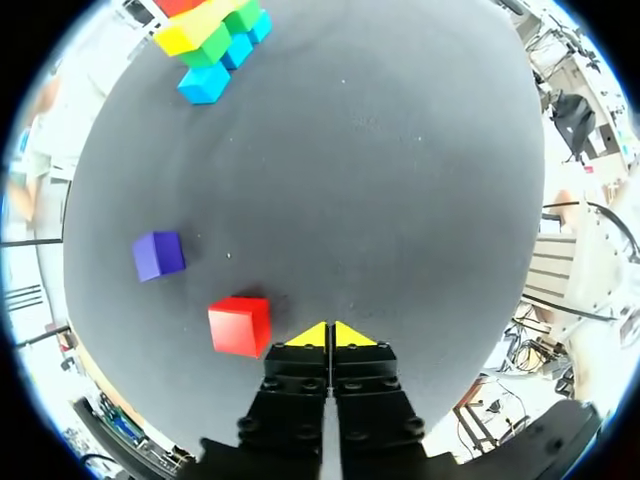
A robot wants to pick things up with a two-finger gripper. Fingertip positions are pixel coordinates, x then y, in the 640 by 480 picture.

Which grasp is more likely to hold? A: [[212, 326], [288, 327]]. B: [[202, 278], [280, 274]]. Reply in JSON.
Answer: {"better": "A", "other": "misses"}

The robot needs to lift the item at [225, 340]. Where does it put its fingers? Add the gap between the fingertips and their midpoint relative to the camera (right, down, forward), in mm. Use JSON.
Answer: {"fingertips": [[243, 272], [250, 360]], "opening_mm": 66, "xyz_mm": [-56, 51, 127]}

